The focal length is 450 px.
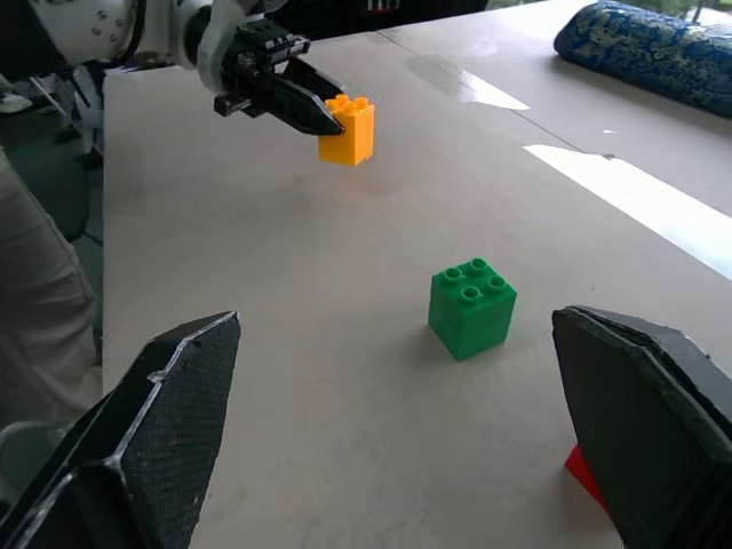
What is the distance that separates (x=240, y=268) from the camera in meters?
0.285

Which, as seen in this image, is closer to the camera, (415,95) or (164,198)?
(164,198)

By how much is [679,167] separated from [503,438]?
0.290 metres

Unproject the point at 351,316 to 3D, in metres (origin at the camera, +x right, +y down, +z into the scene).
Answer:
(-0.005, 0.023, 0.253)

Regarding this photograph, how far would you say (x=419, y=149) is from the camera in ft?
1.272

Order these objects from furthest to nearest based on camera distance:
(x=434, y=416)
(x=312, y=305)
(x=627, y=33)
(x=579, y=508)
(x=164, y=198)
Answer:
(x=627, y=33) > (x=164, y=198) > (x=312, y=305) > (x=434, y=416) > (x=579, y=508)

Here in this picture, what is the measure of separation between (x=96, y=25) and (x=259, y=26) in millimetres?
108

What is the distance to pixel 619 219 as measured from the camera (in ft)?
1.004

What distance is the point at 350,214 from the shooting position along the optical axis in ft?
1.057

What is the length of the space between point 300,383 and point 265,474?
4.6 cm

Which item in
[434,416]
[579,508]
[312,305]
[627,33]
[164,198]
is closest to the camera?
[579,508]

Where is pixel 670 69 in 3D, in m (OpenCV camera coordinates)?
(0.295, -0.198, 0.423)

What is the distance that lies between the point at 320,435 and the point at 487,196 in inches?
8.49

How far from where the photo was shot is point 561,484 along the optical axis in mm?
179

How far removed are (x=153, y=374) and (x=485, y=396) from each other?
0.175 metres

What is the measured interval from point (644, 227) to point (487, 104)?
21.6 cm

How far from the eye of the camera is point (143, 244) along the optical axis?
0.311 meters

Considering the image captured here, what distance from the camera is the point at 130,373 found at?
0.069m

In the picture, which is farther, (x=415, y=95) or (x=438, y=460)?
(x=415, y=95)

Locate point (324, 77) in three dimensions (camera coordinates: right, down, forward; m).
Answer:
(-0.029, -0.155, 0.348)

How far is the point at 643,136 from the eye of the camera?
1.273ft

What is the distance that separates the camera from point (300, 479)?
18.7 centimetres
